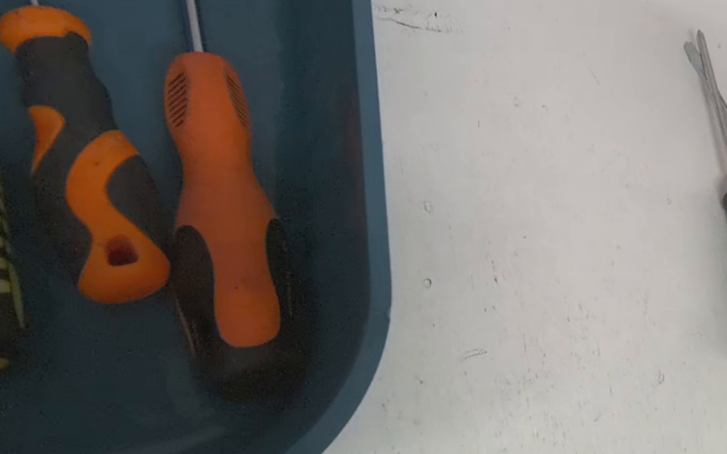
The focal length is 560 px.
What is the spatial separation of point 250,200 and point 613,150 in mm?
189

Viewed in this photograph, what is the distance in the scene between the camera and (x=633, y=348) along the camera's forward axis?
0.250 m

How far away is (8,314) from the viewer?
0.565ft

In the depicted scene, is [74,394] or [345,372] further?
[74,394]

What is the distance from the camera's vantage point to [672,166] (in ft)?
0.950

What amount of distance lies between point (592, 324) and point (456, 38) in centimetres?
14.3

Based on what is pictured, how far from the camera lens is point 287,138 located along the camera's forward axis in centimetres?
22.5

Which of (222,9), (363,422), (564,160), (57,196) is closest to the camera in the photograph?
(57,196)

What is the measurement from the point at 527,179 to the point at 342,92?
11.1 centimetres

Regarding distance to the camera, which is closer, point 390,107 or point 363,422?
point 363,422

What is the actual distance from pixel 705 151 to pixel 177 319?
287mm

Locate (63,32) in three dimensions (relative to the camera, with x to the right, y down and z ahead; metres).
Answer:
(-0.078, -0.051, 0.198)

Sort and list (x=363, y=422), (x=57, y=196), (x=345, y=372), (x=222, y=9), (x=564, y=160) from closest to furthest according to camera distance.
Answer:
(x=345, y=372) → (x=57, y=196) → (x=363, y=422) → (x=222, y=9) → (x=564, y=160)

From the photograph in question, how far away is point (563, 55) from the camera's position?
0.287 meters

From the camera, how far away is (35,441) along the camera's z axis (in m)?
0.188

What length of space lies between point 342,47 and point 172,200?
0.073m

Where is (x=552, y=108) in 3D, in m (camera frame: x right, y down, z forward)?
(0.096, -0.057, 0.276)

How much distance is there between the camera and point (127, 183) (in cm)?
18.6

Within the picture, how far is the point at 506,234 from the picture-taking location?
0.248 metres

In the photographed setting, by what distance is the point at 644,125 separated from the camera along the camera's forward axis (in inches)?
11.50

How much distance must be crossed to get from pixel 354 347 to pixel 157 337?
70 mm

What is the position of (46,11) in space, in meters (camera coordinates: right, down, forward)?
(-0.081, -0.056, 0.196)

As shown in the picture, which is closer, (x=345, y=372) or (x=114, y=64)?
(x=345, y=372)
